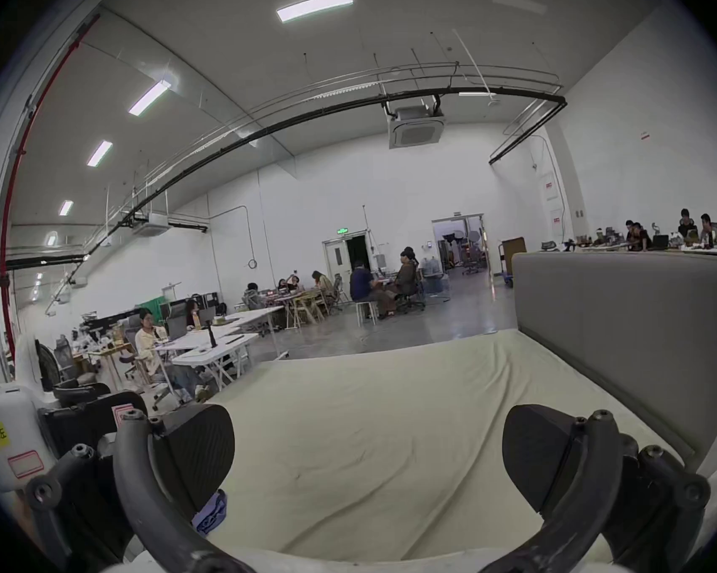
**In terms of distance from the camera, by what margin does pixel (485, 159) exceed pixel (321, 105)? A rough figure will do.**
~1.7 m

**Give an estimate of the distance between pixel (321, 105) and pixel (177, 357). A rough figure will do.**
~5.8 m

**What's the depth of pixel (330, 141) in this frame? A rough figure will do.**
~6.8 m

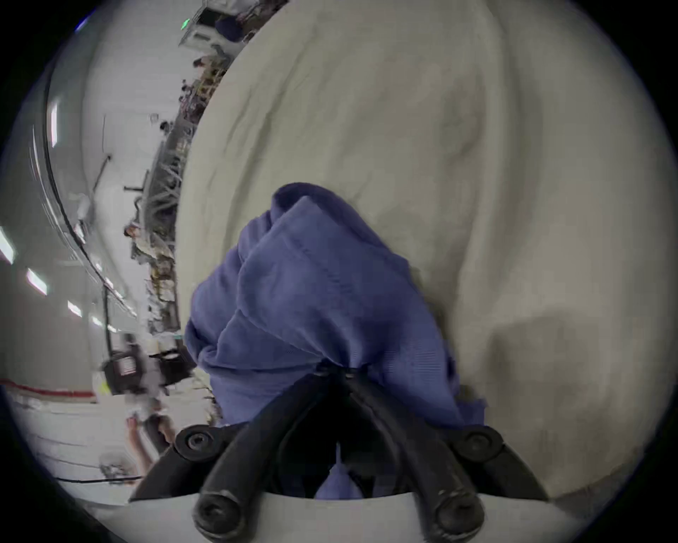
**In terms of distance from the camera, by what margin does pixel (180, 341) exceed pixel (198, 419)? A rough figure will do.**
~1.1 m

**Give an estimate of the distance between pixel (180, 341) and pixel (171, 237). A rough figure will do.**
~1.6 m

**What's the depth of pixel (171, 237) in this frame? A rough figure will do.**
~1.8 m

